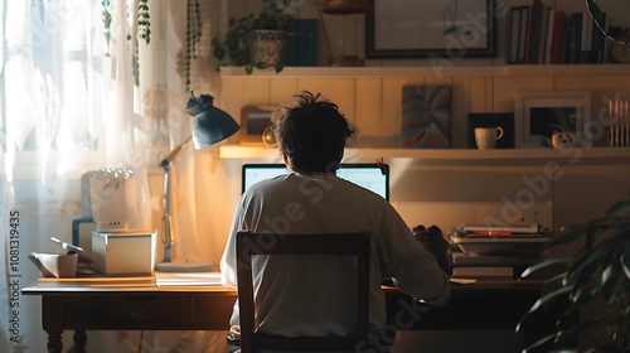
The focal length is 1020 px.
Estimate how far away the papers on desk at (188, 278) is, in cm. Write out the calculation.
Opposite edges: (155, 278), (221, 278)
Actual size ~ 20.3 cm
Apparent size = 221 - 155 = 66 px
Distance from the camera = focal length * actual size / apparent size = 1020 * 20.3 / 66 = 313.7 cm
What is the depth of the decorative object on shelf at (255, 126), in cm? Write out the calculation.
Opposite edges: (255, 105), (255, 144)
Actual size ~ 13.6 cm
Apparent size = 144 - 105 = 39 px
Distance from the camera = focal length * actual size / apparent size = 1020 * 13.6 / 39 = 355.7 cm
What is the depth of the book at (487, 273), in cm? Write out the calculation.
Opposite edges: (452, 272), (514, 272)
Actual size ~ 19.3 cm
Apparent size = 514 - 452 = 62 px
Distance from the camera = focal length * actual size / apparent size = 1020 * 19.3 / 62 = 317.5 cm
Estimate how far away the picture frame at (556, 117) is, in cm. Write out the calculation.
Opposite edges: (514, 119), (590, 119)
Actual size ~ 25.9 cm
Apparent size = 590 - 514 = 76 px
Distance from the camera = focal length * actual size / apparent size = 1020 * 25.9 / 76 = 347.6 cm
